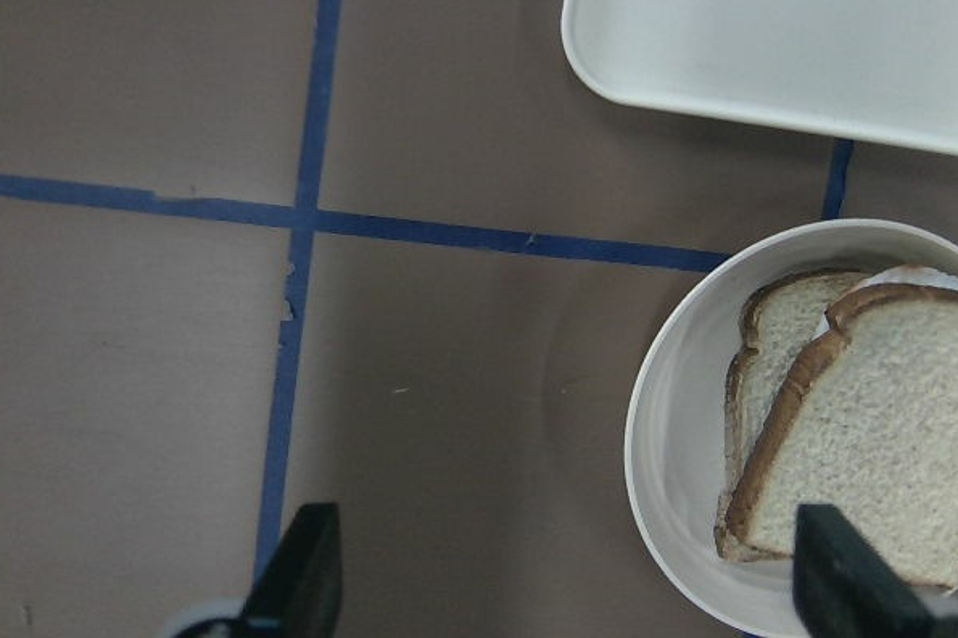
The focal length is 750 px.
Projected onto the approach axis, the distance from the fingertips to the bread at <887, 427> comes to 6.4 in.
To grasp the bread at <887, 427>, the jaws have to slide right.
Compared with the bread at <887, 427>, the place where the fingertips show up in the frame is lower.
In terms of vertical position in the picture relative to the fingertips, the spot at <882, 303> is further up.
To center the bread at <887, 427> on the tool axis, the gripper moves 6.0 in right and 1.4 in down.
